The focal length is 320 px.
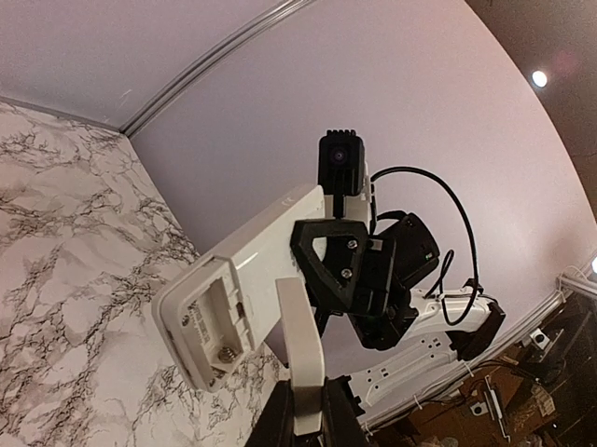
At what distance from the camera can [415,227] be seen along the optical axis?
0.308 metres

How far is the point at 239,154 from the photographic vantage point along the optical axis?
0.713 meters

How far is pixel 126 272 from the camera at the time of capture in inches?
16.57

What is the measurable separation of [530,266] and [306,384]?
0.843 metres

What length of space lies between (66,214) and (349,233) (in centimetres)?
39.7

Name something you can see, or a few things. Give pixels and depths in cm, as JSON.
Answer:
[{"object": "thin white cover", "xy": [299, 354], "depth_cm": 8.1}]

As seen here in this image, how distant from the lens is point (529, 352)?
67.4 centimetres

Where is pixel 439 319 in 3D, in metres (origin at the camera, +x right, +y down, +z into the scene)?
(0.179, 0.119, 0.379)

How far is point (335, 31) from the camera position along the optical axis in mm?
669

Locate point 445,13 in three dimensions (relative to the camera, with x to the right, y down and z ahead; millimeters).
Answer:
(372, -572, 638)

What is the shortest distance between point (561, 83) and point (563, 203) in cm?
170.9

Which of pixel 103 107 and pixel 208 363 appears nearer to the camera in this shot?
pixel 208 363

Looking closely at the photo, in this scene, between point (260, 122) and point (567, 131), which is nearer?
point (260, 122)

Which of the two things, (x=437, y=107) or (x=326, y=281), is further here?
(x=437, y=107)

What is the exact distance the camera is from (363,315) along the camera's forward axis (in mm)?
221

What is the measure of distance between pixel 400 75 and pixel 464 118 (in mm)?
185

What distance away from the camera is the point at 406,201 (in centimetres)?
69.5

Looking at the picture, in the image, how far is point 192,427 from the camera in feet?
1.099
